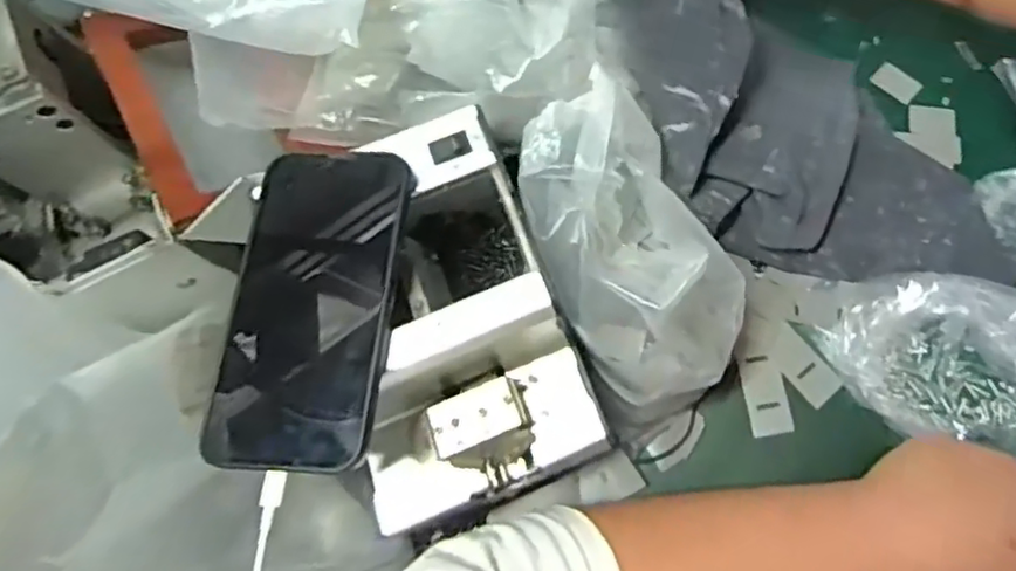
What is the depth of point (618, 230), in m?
0.365
